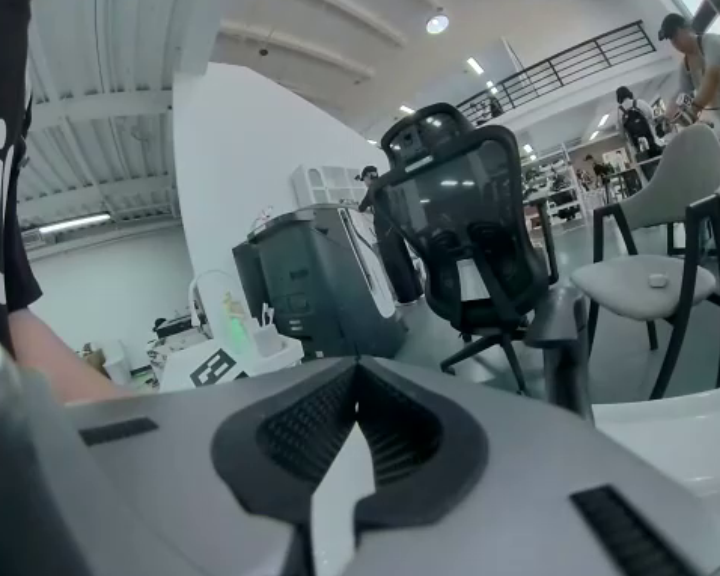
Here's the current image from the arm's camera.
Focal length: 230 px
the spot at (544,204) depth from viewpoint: 2.4 feet
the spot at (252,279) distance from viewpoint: 4.7 feet
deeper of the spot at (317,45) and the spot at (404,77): the spot at (404,77)
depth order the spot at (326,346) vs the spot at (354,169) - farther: the spot at (354,169)
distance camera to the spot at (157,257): 10.6 feet
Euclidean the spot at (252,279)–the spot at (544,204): 5.4 feet
